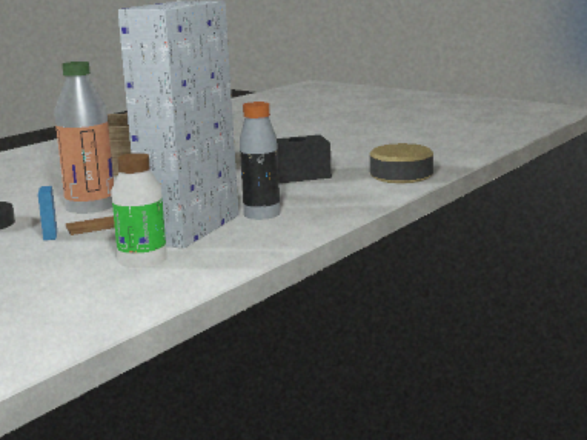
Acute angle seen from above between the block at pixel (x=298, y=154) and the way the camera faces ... 77°
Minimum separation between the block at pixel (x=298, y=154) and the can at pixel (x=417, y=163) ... 0.051 m
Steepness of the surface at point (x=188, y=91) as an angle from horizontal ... 90°
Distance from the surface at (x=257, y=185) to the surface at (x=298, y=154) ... 0.159 m
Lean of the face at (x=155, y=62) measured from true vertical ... 0°
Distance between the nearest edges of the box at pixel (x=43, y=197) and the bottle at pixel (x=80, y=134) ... 0.063 m
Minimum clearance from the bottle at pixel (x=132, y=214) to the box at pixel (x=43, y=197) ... 0.103 m
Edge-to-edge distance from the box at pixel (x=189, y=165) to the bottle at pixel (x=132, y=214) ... 0.014 m
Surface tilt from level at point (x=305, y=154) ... 90°
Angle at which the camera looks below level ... 18°
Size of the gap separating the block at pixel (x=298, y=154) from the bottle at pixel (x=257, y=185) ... 0.100 m
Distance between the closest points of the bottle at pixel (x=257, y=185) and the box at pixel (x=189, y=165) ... 0.006 m
